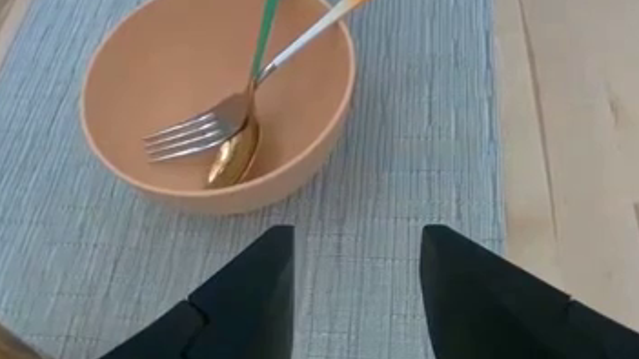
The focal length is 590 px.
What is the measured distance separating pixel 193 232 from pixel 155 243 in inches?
0.92

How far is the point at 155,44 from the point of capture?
0.349 meters

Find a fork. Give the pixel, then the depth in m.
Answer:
(199, 133), 0.347 m

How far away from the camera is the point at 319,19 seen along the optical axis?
0.324m

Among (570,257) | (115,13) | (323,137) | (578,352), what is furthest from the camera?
(115,13)

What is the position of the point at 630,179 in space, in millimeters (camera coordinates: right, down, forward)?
(172, 0, 329)

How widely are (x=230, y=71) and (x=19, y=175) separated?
156 mm

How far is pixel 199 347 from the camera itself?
6.3cm

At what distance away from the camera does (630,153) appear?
0.336 metres

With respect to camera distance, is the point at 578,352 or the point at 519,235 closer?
the point at 578,352

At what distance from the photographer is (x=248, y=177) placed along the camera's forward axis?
338 millimetres

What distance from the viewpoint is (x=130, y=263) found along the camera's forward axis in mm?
341

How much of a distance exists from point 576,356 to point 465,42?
0.352 m

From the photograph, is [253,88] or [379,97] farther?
[379,97]

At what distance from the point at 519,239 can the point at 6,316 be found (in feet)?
0.949

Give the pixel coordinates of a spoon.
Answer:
(235,155)

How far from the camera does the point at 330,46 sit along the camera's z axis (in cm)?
32.4

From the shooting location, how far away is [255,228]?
34.1 centimetres

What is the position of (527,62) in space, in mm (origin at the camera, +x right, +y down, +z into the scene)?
(132, -75, 375)
